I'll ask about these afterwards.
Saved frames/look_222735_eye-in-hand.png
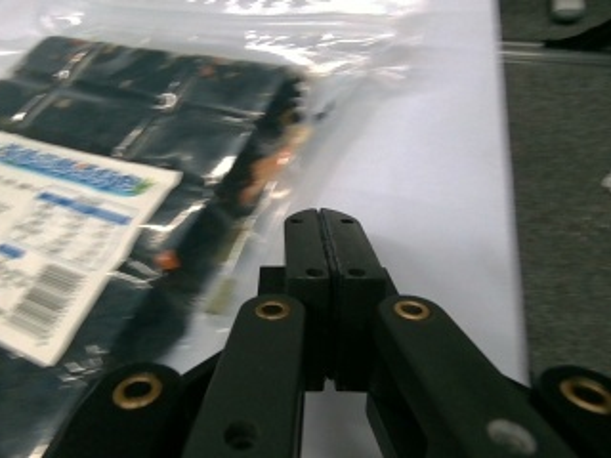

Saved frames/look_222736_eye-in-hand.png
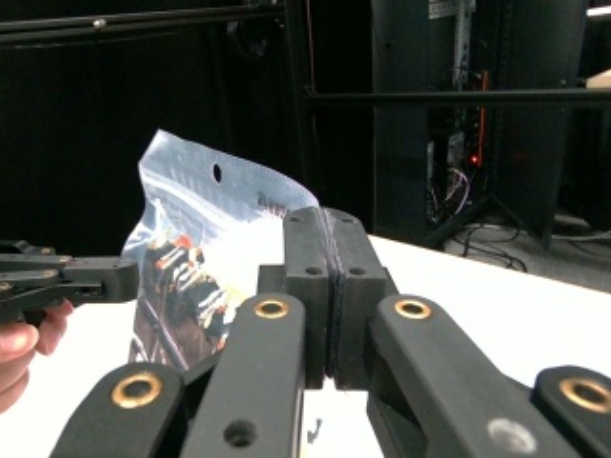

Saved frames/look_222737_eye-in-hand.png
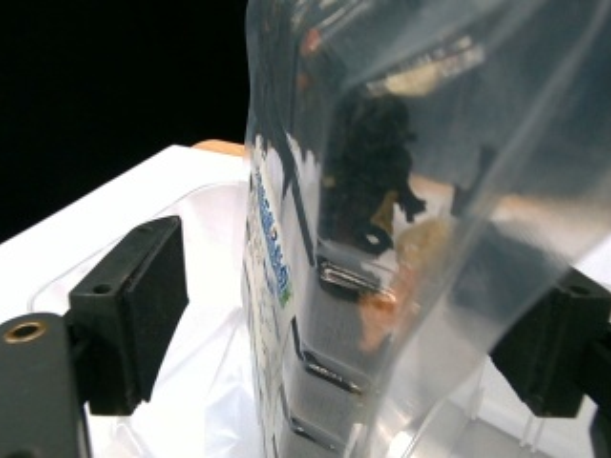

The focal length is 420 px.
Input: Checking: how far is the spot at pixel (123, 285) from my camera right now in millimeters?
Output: The camera is 71 millimeters from the spot at pixel (123, 285).
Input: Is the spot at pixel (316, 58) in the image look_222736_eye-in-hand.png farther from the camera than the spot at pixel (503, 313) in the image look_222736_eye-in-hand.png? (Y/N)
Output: Y
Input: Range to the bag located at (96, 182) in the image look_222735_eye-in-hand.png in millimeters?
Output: 148 millimeters or so.
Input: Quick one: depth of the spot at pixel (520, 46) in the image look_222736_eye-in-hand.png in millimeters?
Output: Estimated at 1620 millimeters.
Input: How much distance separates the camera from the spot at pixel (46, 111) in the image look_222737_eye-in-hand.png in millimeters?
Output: About 985 millimeters.
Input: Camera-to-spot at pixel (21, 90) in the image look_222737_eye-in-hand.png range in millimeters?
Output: I'd say 934 millimeters.
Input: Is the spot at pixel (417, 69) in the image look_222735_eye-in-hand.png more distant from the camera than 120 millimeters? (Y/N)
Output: Y
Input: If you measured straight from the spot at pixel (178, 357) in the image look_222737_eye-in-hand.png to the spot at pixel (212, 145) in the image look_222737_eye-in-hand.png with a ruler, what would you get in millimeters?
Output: Just about 358 millimeters.
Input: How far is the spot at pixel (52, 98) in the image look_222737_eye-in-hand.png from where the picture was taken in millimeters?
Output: It's about 987 millimeters away.
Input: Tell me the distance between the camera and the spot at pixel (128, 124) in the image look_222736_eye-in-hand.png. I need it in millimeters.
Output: About 1173 millimeters.
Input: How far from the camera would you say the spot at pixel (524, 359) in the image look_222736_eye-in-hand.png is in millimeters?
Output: I'd estimate 362 millimeters.
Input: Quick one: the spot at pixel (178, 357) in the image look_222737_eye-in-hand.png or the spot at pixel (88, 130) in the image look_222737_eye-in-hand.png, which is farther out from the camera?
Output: the spot at pixel (88, 130) in the image look_222737_eye-in-hand.png
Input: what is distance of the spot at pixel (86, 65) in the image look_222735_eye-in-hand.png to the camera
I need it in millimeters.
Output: I'd estimate 185 millimeters.
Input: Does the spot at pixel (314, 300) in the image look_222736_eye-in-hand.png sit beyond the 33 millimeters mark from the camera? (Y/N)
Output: Y
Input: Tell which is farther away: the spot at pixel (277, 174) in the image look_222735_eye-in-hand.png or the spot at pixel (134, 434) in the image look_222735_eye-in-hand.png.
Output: the spot at pixel (277, 174) in the image look_222735_eye-in-hand.png
